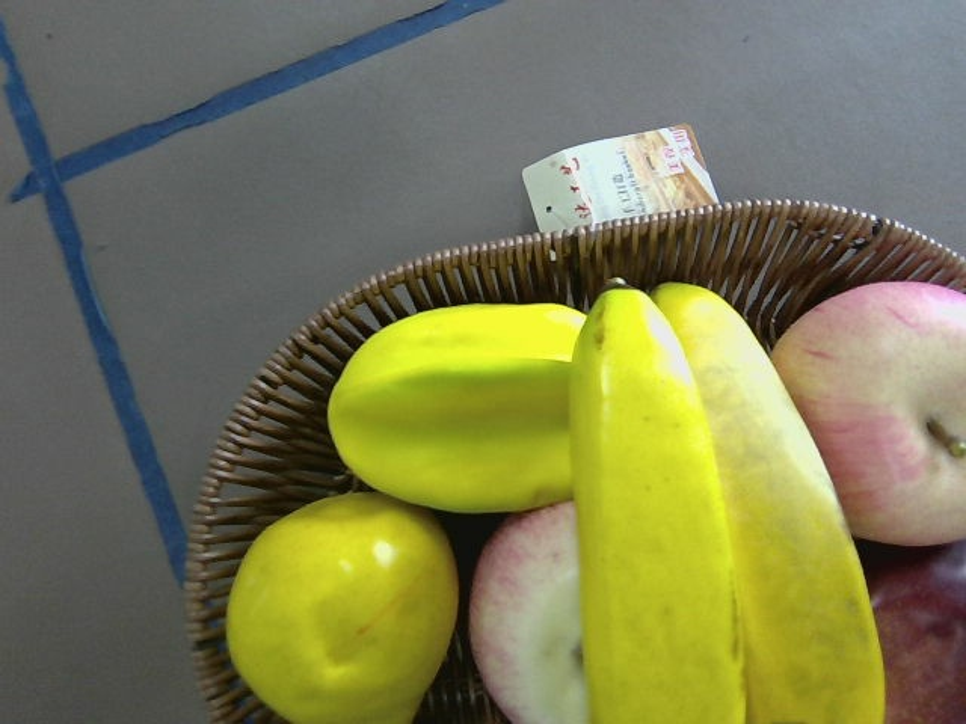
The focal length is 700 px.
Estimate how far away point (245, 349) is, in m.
0.285
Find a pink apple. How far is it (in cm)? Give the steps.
Pixel: (870, 362)
Opposite edges: (869, 284), (869, 539)
Size in the image = 539 - 284 = 255 px
True size ≈ 7.8 cm
Depth = focal length · true size / size in the image = 700 · 7.8 / 255 = 21.4 cm
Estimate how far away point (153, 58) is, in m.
0.295
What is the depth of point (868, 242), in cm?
24.5
